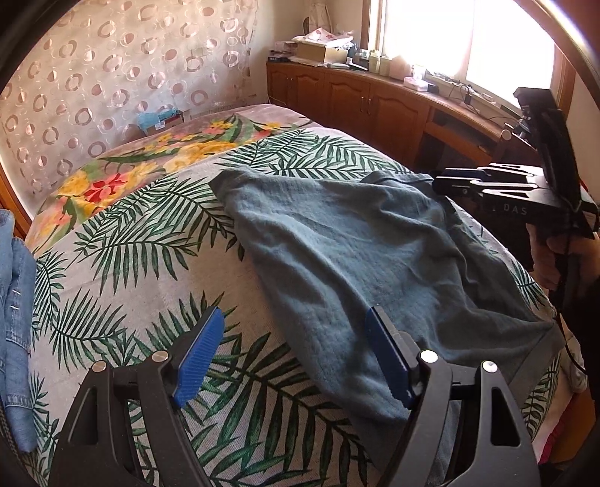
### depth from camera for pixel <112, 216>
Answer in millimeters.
203 millimeters

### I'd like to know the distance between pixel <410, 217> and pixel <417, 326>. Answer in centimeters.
9.5 centimeters

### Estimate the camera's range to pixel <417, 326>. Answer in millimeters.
126 millimeters

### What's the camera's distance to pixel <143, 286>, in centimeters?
15.1 centimeters

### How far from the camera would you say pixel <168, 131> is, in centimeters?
96.9 centimeters

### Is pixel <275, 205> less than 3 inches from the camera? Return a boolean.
false

